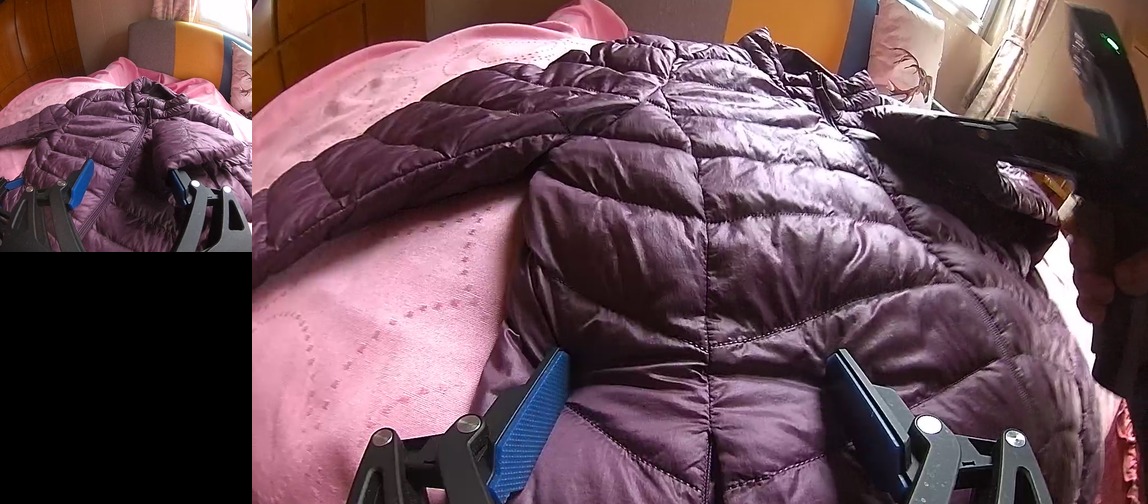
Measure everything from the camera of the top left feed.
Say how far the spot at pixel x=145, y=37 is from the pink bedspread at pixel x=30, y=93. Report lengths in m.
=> Around 0.857 m, point to point.
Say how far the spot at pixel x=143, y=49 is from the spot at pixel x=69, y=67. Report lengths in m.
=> Around 0.939 m, point to point.
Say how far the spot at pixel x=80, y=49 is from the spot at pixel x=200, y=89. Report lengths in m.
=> Around 1.393 m, point to point.
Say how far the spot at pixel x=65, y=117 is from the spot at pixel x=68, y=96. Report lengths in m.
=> Around 0.166 m, point to point.
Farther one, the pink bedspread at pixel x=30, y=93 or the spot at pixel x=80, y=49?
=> That's the spot at pixel x=80, y=49.
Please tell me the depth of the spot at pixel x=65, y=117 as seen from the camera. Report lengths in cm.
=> Roughly 25.7 cm.
